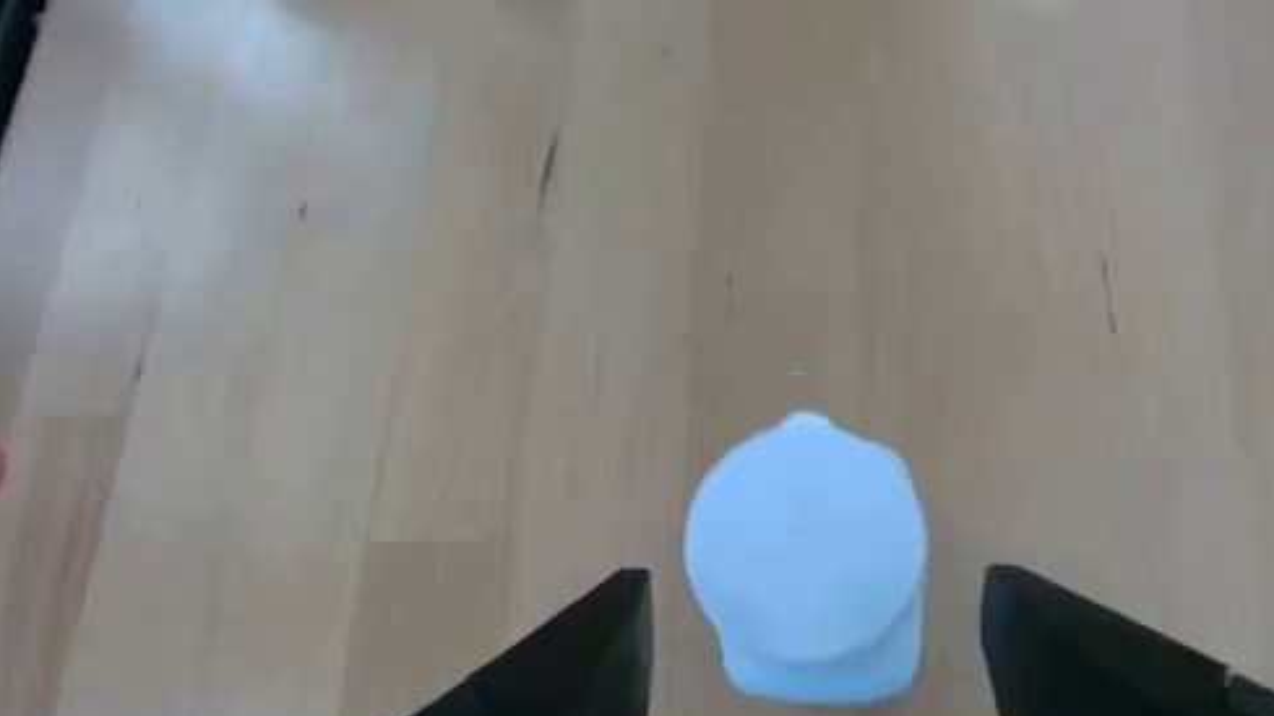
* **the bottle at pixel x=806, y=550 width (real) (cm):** 3.8
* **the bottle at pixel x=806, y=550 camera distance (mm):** 133
